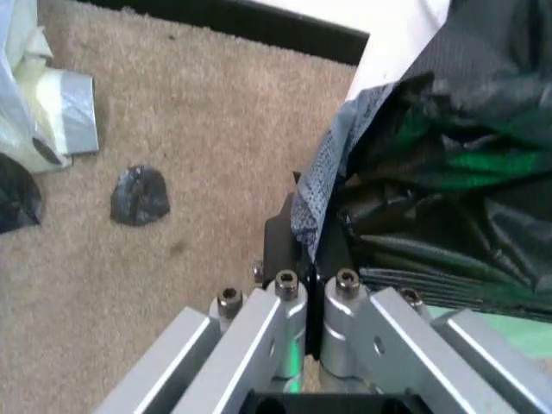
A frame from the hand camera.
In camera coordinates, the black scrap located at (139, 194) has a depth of 34 cm.
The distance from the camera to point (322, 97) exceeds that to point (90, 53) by 10 cm.
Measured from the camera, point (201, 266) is 33 cm away.
